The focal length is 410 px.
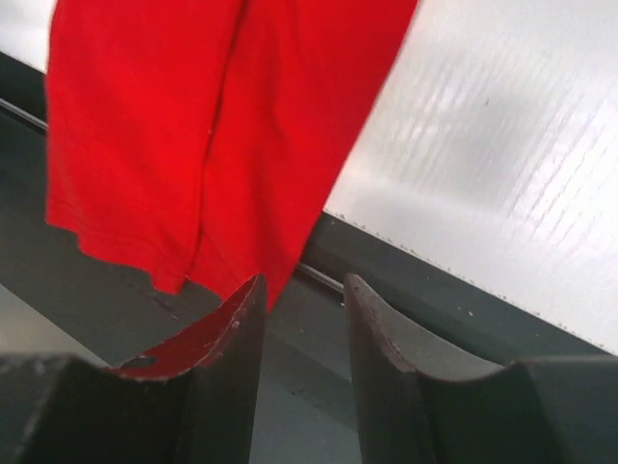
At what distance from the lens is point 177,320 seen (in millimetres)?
242

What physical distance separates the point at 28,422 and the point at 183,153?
0.186 metres

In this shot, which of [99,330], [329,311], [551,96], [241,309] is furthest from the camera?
[99,330]

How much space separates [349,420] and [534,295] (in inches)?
4.50

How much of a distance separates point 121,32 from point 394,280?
0.601 ft

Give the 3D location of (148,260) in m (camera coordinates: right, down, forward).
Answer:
(-0.093, 0.017, 0.234)

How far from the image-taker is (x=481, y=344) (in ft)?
0.590

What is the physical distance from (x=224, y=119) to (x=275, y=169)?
0.114 ft

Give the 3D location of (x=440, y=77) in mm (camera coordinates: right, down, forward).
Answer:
(53, -63, 165)

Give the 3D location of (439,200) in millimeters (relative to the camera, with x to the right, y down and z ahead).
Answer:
(56, -14, 174)

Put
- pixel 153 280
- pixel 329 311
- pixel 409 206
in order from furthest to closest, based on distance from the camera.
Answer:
pixel 153 280 → pixel 329 311 → pixel 409 206

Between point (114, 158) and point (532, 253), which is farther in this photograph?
point (114, 158)

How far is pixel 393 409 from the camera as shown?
6.9cm

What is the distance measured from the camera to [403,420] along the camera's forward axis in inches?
2.46

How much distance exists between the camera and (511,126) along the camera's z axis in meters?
0.158

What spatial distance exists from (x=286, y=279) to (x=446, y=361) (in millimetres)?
142

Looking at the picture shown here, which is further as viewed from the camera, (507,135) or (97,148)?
(97,148)

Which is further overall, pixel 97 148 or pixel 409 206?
pixel 97 148

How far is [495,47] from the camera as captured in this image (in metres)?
0.155

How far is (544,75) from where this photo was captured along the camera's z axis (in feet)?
0.494

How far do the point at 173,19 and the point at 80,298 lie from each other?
0.621ft

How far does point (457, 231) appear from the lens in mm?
174

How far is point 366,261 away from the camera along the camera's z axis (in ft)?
0.633
